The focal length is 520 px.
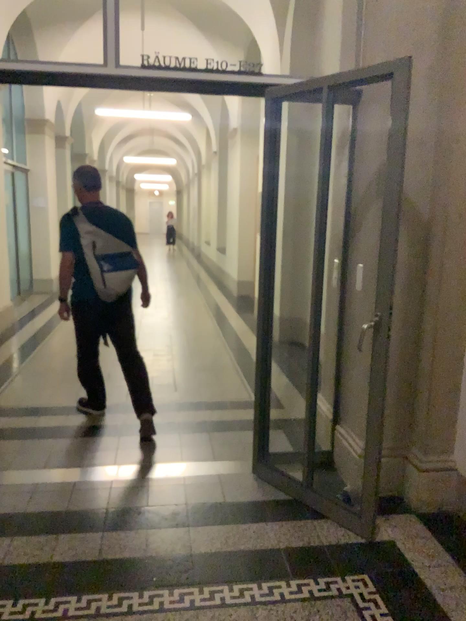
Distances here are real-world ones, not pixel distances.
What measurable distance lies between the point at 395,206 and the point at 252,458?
1766mm

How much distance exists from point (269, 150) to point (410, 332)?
1.25 m

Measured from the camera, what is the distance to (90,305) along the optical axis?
11.3 feet

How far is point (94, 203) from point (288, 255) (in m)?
1.79

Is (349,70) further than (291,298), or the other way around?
(291,298)

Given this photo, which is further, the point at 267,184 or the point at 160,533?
the point at 267,184

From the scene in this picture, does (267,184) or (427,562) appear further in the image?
(267,184)

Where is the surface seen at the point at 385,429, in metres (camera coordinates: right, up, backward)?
(0.82, -0.67, -2.79)

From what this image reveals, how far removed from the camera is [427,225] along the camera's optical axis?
2.64m

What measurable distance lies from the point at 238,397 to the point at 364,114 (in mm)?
2436

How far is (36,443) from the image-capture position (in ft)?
11.0

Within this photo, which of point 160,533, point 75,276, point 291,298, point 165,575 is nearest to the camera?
point 165,575

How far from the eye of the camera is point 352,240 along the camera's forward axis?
2.88 metres

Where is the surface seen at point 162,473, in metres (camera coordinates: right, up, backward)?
(-0.40, -0.97, -2.99)

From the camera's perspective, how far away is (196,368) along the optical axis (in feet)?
16.0

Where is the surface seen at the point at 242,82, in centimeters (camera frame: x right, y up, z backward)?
(6, 116, -274)

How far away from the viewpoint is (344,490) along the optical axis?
2.71m

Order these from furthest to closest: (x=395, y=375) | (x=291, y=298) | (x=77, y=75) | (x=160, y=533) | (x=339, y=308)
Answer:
(x=291, y=298) > (x=339, y=308) > (x=395, y=375) > (x=77, y=75) > (x=160, y=533)

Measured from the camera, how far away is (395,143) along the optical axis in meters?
2.16

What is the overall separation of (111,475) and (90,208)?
168 centimetres

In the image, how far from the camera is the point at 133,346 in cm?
356

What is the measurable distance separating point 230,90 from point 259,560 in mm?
2286

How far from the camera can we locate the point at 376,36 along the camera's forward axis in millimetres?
2678
